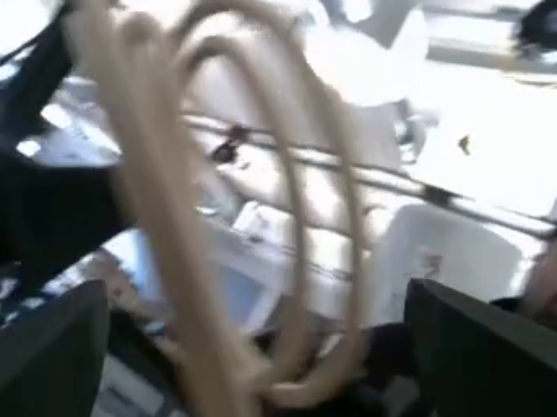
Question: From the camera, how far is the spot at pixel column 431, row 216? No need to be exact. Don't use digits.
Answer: Eleven feet

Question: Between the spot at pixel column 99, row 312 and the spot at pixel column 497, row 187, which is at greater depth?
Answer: The spot at pixel column 497, row 187

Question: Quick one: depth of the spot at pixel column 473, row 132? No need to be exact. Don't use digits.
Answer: Twelve feet

